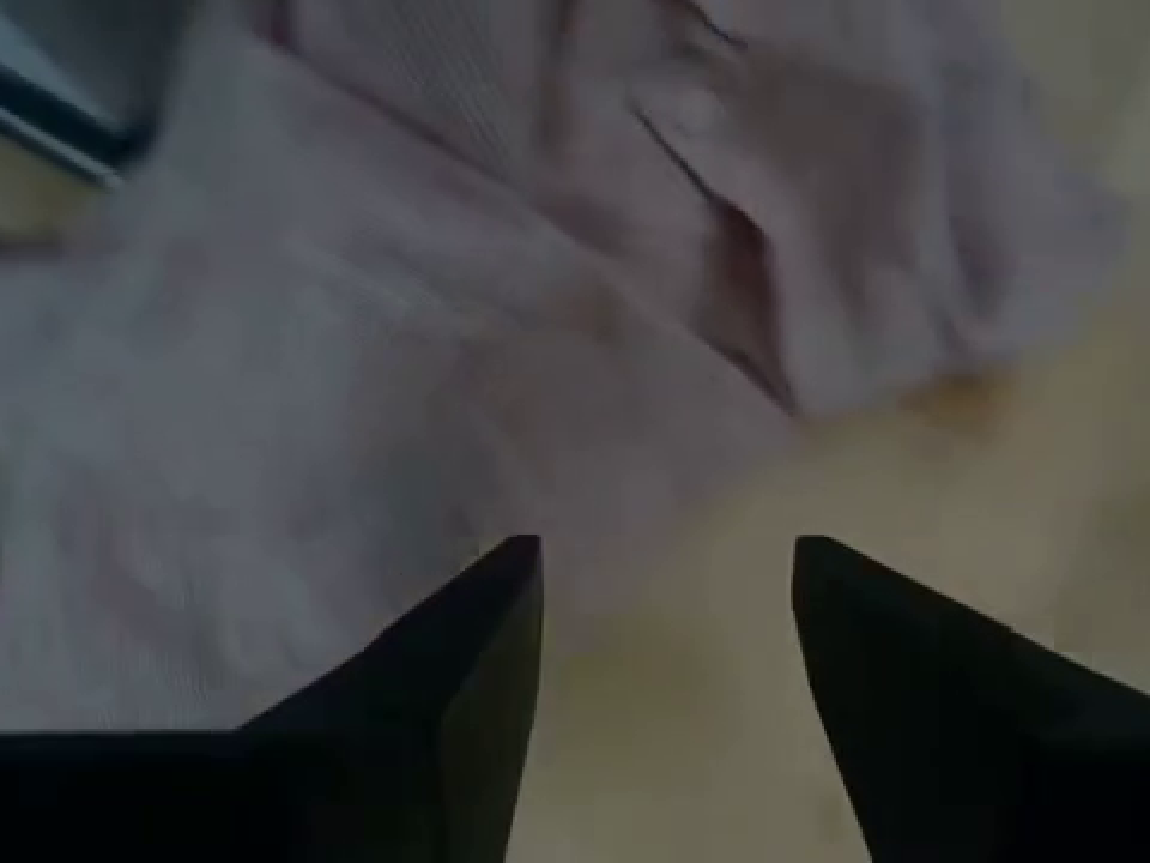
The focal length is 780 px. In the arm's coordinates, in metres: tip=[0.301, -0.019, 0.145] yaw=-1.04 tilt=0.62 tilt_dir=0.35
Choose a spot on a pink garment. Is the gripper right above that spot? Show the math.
Pink garment: at (755, 240)
Where the gripper would land: (576, 616)
Gap right in the image: about 0.062 m
Gap up in the image: about 0.128 m
Image right, in the arm's axes = (cos(yaw), sin(yaw)) = (cos(-1.04), sin(-1.04)) = (0.506, -0.862)
Image up, in the arm's axes = (-sin(yaw), cos(yaw)) = (0.862, 0.506)
Move = gap right * image right + gap up * image up = 0.062 * (0.506, -0.862) + 0.128 * (0.862, 0.506) = (0.142, 0.011) m
Goal = tip + move = (0.301, -0.019) + (0.142, 0.011) = (0.443, -0.008) m
Length of the move = sqrt(0.142^2 + 0.011^2) = 0.142 m
Lined up (within 0.02 m)? 0.142 >= 0.02, so no
